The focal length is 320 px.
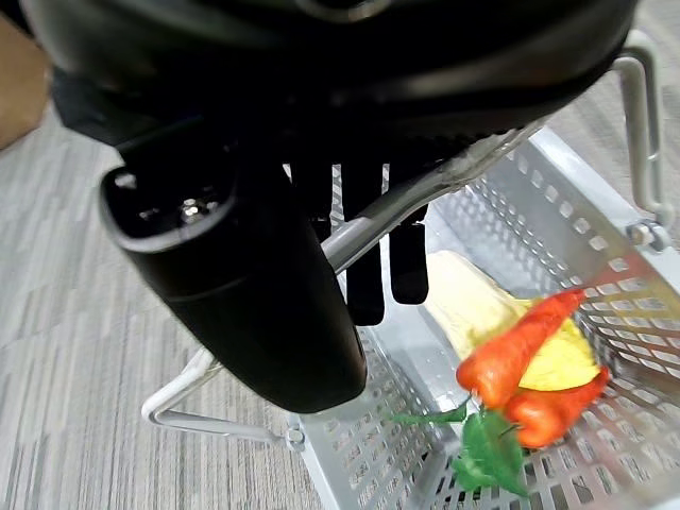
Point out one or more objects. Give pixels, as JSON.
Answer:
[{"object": "basket", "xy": [629, 364]}]

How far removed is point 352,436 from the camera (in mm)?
278

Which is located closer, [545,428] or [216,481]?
[545,428]

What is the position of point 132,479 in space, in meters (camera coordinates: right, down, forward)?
(-0.460, 0.478, 0.712)

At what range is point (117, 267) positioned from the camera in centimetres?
104.9

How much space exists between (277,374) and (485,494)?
0.310m

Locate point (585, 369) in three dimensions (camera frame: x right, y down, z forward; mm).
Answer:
(235, 100, 307)

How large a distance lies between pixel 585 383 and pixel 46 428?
1242 mm

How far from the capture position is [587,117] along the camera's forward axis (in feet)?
2.108

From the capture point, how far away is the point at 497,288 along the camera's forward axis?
401mm

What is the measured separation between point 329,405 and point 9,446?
135.1 centimetres

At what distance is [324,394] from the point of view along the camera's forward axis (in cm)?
8.5

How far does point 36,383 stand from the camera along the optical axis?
0.974 meters

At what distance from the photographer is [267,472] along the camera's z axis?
0.605 meters

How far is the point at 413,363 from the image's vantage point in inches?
17.29

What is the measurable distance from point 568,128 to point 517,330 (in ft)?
1.829

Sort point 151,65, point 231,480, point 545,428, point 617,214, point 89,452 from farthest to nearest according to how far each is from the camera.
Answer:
1. point 89,452
2. point 231,480
3. point 545,428
4. point 617,214
5. point 151,65

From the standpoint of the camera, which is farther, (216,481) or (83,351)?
(83,351)
